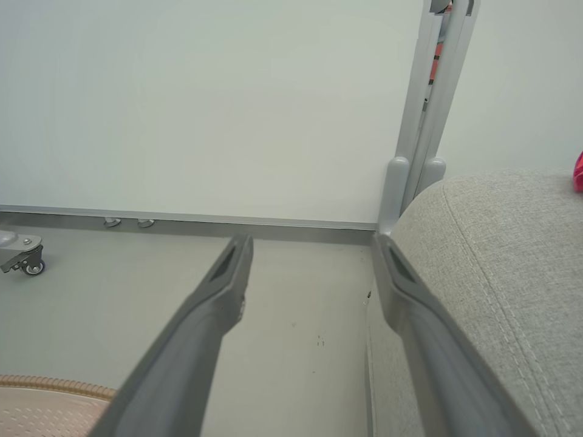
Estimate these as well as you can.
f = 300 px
- What's the camera's distance to pixel (433, 60)? No need to be exact.
- about 0.46m
- Estimate how far pixel (92, 52) lies from pixel (552, 291) in the physical scene. No need to be exact.
- about 0.68m
- Out of pixel (10, 377) and pixel (468, 166), which one is the farther away?
- pixel (468, 166)
- Looking at this photo, would you say pixel (92, 52) is nearer to the camera than pixel (552, 291)? Write 1 for yes and 0 for no.
- 0
- What's the distance from my viewpoint to pixel (570, 227)? No need to be exact.
- about 0.19m
